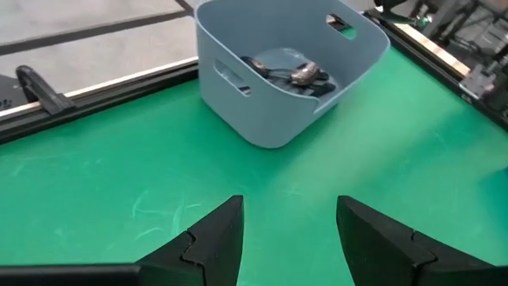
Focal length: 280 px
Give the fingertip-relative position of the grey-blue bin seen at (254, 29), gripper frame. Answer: left: 2.9 cm, up: 9.6 cm, forward: 37.8 cm
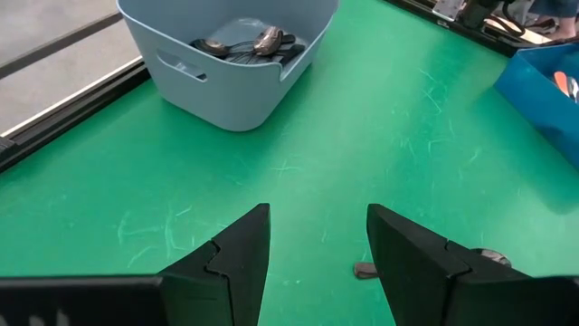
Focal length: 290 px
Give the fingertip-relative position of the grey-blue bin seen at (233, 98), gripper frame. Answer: left: 7.2 cm, up: 1.8 cm, forward: 21.2 cm
